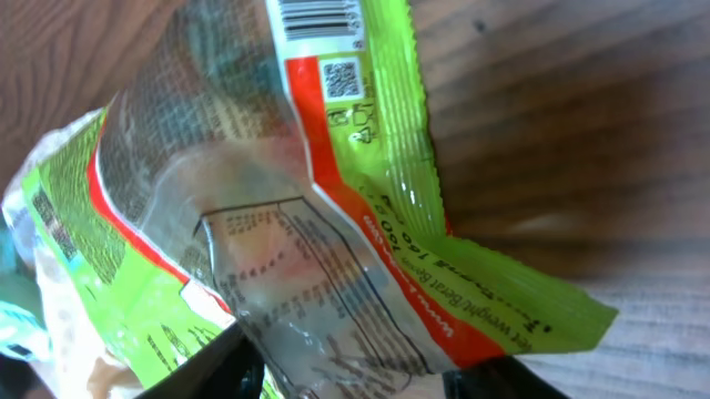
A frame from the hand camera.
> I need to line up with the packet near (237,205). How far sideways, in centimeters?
left: 2.4
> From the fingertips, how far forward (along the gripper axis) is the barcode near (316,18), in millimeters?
24
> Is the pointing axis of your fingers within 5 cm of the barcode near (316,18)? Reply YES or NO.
NO
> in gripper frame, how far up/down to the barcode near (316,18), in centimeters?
up: 7.5
